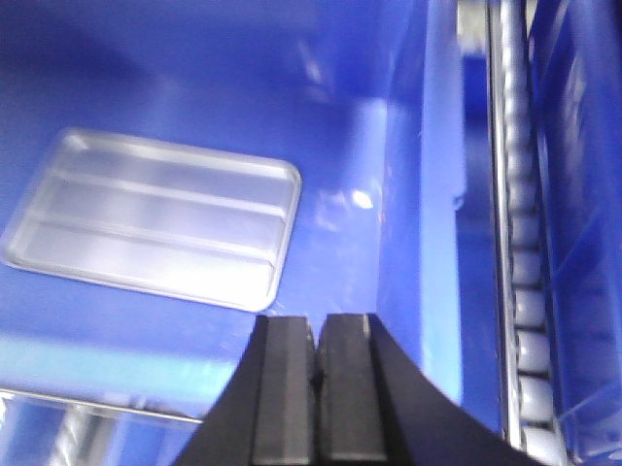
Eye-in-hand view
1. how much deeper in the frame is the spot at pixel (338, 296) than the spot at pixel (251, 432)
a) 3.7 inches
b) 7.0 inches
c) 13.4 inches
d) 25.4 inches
c) 13.4 inches
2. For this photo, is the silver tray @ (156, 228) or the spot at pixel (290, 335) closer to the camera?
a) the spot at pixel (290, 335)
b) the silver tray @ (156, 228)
a) the spot at pixel (290, 335)
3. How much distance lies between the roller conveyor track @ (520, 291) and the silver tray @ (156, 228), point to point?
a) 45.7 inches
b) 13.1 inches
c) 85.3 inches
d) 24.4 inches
b) 13.1 inches
